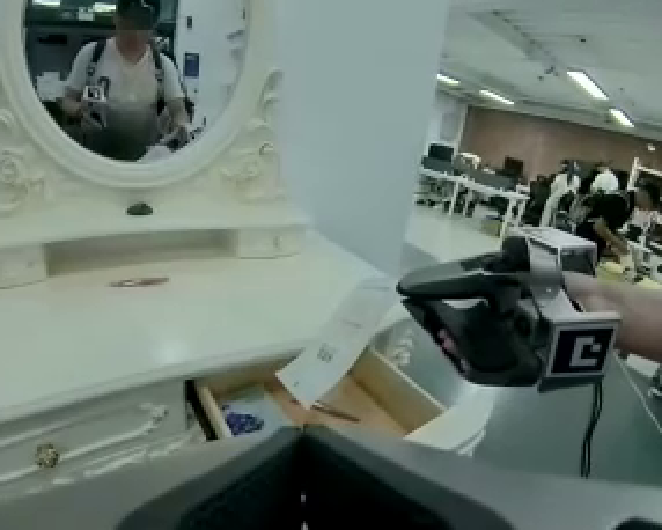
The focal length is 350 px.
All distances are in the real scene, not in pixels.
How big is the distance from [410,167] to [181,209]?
77.3 cm

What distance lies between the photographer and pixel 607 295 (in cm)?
26.1

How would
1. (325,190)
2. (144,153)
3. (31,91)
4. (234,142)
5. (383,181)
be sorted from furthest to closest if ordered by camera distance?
(383,181), (325,190), (234,142), (144,153), (31,91)

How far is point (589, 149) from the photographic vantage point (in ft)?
14.76

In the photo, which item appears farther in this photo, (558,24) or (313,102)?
(558,24)

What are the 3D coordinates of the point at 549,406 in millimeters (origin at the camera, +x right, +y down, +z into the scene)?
(1143, 731, 1623)

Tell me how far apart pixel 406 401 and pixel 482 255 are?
34.5cm

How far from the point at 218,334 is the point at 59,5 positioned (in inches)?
26.26

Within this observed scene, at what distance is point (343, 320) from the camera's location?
13.59 inches

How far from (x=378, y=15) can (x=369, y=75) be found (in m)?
0.17

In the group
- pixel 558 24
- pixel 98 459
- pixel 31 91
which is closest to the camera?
pixel 98 459

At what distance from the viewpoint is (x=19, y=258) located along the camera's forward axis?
0.46 m

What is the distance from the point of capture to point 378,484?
7.6 cm

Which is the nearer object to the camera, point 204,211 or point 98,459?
point 98,459

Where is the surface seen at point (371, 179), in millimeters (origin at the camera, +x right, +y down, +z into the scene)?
(126, -262, 1057)

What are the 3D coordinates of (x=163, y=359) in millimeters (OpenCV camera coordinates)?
(-217, 126, 419)

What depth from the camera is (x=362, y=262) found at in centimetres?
84.9

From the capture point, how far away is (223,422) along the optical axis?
1.392 ft

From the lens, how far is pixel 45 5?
419 mm

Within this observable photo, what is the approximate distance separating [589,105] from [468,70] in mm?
2013

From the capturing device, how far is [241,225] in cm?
70.0

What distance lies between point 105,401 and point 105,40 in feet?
2.10
